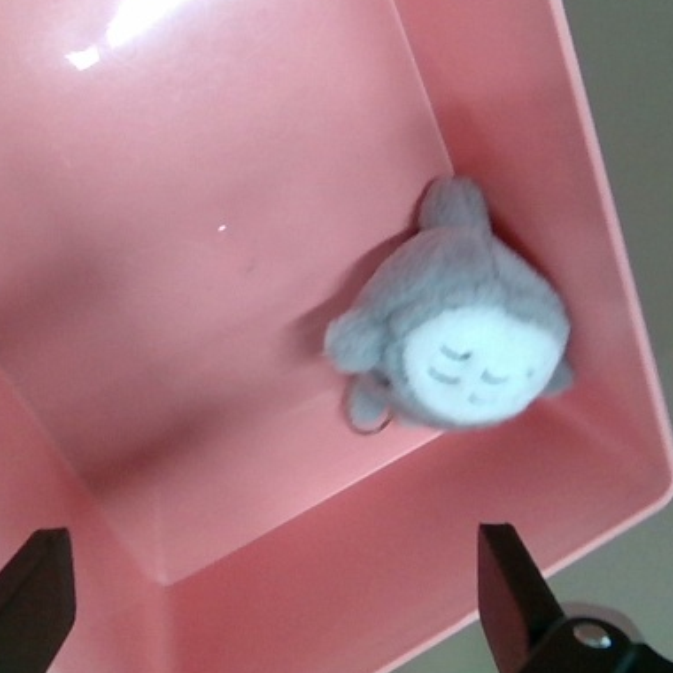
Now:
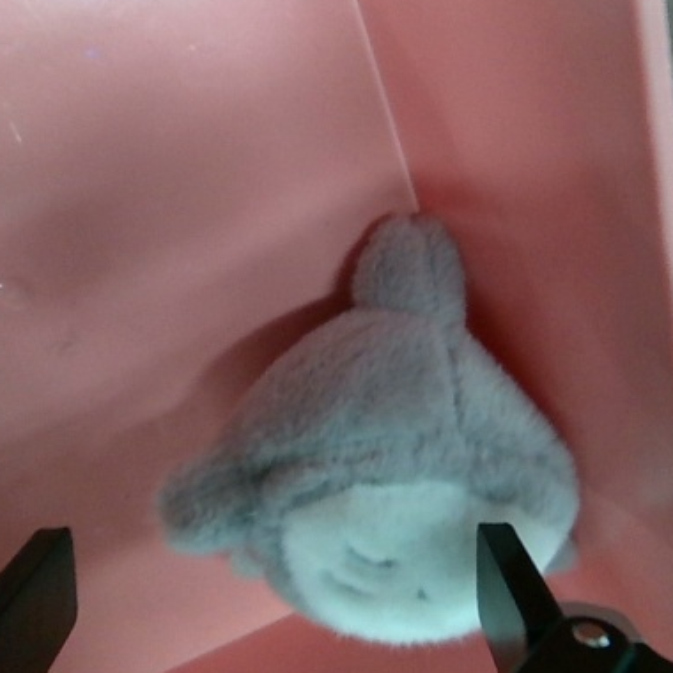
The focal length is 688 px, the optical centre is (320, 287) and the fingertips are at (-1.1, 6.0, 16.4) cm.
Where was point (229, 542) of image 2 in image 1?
[371, 362]
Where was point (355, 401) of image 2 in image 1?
[439, 266]
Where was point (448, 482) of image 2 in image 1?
[495, 306]
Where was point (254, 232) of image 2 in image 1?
[357, 191]
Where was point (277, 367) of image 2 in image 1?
[384, 264]
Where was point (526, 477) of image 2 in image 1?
[537, 305]
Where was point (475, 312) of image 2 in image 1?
[496, 226]
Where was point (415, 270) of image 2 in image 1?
[459, 203]
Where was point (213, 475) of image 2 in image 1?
[358, 323]
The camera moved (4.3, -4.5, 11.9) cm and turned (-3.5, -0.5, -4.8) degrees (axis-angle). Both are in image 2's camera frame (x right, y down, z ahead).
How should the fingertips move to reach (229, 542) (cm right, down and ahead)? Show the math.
Match in image 1: (371, 362)
Lens distortion: small
Without the rotation = (371, 362) rotated by (3.5, 0.5, 4.8) degrees = (372, 324)
Shift in y = 324 - 542 = -218 px
Pixels from centre = 324 - 287 = 37 px
Depth = (focal length * move down - pixels from centre * move ahead) / shift = (688 * (-4.5) - 37 * 11.9) / (-218) = (-3096 - 440.3) / (-218) = -3536.3 / (-218) = 16.2 cm
Right of the camera = (x - centre x) * depth / focal length = (229 - 320) * 16.2 / 688 = -2.1 cm
Down from the camera = (y - centre y) * depth / focal length = (542 - 287) * 16.2 / 688 = 6.0 cm
From the fingertips = (right, down, depth) - fingertips = (-2.1, 6.0, 16.2) - (-1.1, 6.0, 16.4) = (-1.0, 0.0, -0.2) cm
Is that point where the fingertips would close? yes
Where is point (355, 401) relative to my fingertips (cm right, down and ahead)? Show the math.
Match in image 1: (439, 266)
Lens distortion: small
Without the rotation = (439, 266) rotated by (3.5, 0.5, 4.8) degrees = (449, 234)
Shift in y = 234 - 401 = -167 px
Pixels from centre = 234 - 287 = -53 px
Depth = (focal length * move down - pixels from centre * move ahead) / shift = (688 * (-4.5) - (-53) * 11.9) / (-167) = (-3096 - (-630.7)) / (-167) = -2465.3 / (-167) = 14.8 cm
Right of the camera = (x - centre x) * depth / focal length = (355 - 320) * 14.8 / 688 = 0.8 cm
Down from the camera = (y - centre y) * depth / focal length = (401 - 287) * 14.8 / 688 = 2.5 cm
From the fingertips = (right, down, depth) - fingertips = (0.8, 2.5, 14.8) - (-1.1, 6.0, 16.4) = (1.9, -3.5, -1.6) cm
Is that point where the fingertips would close? no
